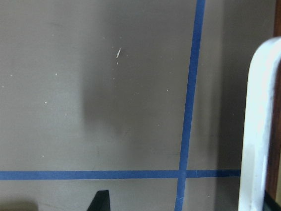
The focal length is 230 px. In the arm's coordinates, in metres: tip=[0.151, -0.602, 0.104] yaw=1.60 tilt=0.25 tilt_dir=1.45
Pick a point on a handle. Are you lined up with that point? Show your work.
Handle: pixel (255, 140)
Where the gripper would land: (148, 147)
Gap right in the image ≈ 0.039 m
Gap up in the image ≈ 0.043 m
Image right, in the arm's axes = (cos(yaw), sin(yaw)) = (cos(1.60), sin(1.60)) = (-0.029, 1.000)
Image up, in the arm's axes = (-sin(yaw), cos(yaw)) = (-1.000, -0.029)
Move = gap right × image right + gap up × image up = 0.039 × (-0.029, 1.000) + 0.043 × (-1.000, -0.029) = (-0.044, 0.038) m
Goal = tip + move = (0.151, -0.602) + (-0.044, 0.038) = (0.107, -0.564) m
Distance to move = √((-0.044)² + 0.038²) = 0.058 m
Lined up (within 0.02 m)? 0.058 ≥ 0.02, so no
